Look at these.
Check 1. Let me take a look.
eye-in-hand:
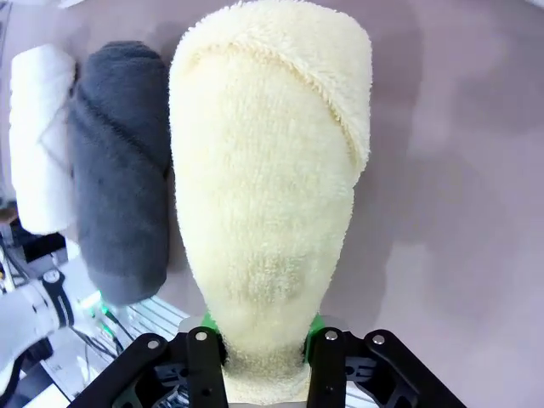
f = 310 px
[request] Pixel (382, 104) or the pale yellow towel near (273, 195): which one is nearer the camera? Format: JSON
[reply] {"result": "pale yellow towel near (273, 195)"}
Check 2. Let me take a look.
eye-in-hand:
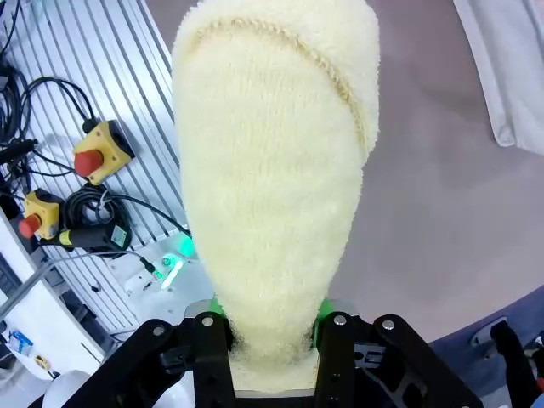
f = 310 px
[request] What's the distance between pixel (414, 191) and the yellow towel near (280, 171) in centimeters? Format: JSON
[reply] {"result_cm": 29.5}
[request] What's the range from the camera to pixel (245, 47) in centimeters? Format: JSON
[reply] {"result_cm": 7.6}
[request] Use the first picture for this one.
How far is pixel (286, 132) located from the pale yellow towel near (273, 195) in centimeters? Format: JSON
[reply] {"result_cm": 1.9}
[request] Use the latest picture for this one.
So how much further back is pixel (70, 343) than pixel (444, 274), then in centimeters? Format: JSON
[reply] {"result_cm": 26.2}
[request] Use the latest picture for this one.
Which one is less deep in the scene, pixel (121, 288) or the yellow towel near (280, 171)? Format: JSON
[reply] {"result": "yellow towel near (280, 171)"}
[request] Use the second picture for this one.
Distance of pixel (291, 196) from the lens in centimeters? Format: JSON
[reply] {"result_cm": 9.3}
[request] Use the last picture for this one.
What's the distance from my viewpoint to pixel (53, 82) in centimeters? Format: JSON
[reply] {"result_cm": 43.1}
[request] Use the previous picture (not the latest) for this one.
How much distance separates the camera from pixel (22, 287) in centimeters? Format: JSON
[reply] {"result_cm": 44.4}
